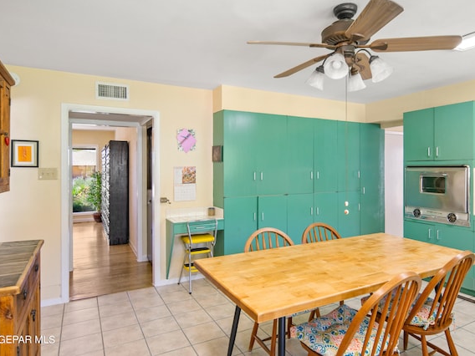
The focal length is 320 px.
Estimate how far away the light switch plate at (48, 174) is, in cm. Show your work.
Endpoints: (37, 173), (57, 173)
Real size ≈ 20.7 cm
Apparent size = 57 − 37 = 20 px
Distance = focal length × real size ÷ apparent size = 320 × 20.7 ÷ 20 = 331.2 cm
